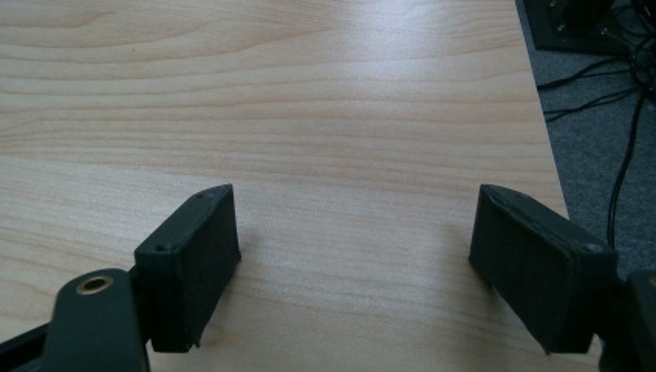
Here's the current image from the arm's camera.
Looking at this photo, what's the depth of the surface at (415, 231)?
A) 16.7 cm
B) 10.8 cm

B

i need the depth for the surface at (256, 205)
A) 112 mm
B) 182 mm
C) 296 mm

A

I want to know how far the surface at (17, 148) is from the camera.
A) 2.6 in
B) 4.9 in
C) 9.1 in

B

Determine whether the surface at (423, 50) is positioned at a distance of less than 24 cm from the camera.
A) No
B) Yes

B

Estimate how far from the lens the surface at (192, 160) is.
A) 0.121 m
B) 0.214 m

A

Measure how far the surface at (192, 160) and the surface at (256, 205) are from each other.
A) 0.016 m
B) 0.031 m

B

